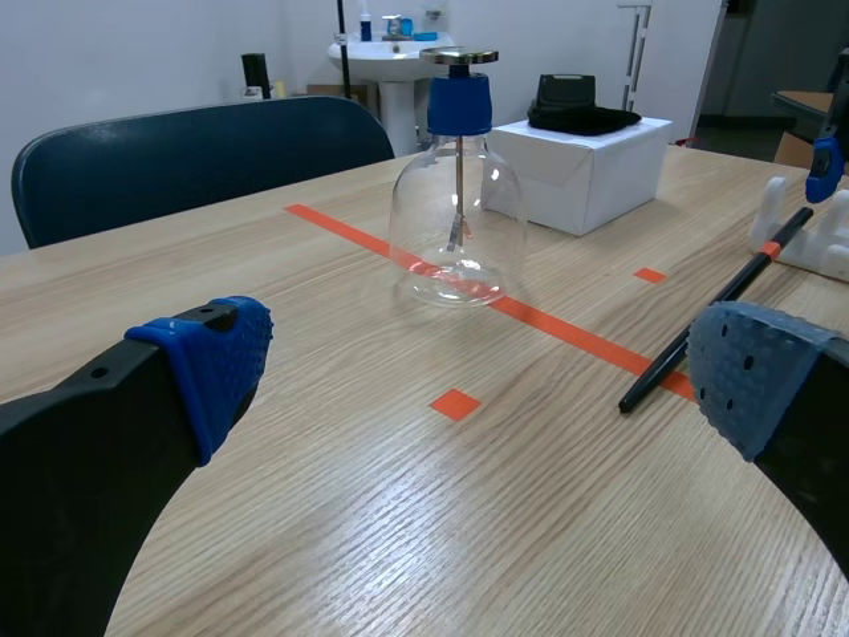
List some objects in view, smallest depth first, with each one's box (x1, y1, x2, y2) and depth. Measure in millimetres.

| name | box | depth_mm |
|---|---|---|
| black device | [0, 297, 272, 637] | 68 |
| black device | [618, 207, 813, 414] | 292 |
| clear glass bottle | [390, 48, 527, 307] | 320 |
| white box | [488, 118, 671, 236] | 440 |
| black cloth | [528, 101, 642, 137] | 477 |
| dark blue chair | [12, 97, 394, 248] | 486 |
| black device | [241, 53, 271, 100] | 1455 |
| white sink | [328, 33, 454, 157] | 1761 |
| cardboard box | [306, 85, 369, 107] | 1984 |

